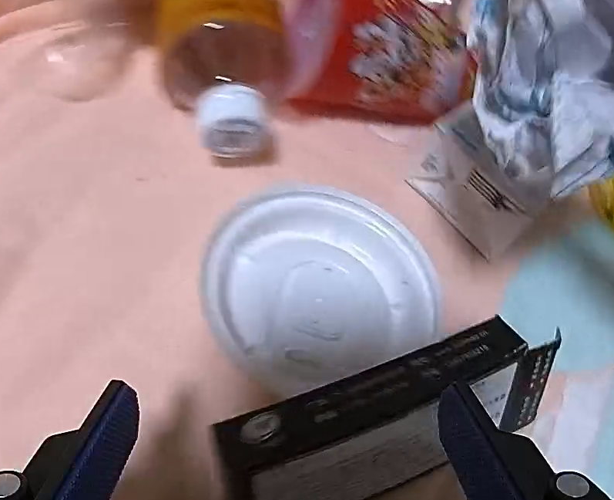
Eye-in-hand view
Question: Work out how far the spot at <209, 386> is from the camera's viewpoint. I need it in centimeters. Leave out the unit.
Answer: 16.2

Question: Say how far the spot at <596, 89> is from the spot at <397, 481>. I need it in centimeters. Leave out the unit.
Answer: 14.6

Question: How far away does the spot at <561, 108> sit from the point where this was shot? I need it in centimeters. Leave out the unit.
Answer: 10.6

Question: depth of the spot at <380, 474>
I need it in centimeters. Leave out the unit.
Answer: 14.2

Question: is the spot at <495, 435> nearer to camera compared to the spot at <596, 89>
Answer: Yes.

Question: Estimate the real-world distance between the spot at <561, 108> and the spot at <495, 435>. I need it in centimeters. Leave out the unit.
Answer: 8.1

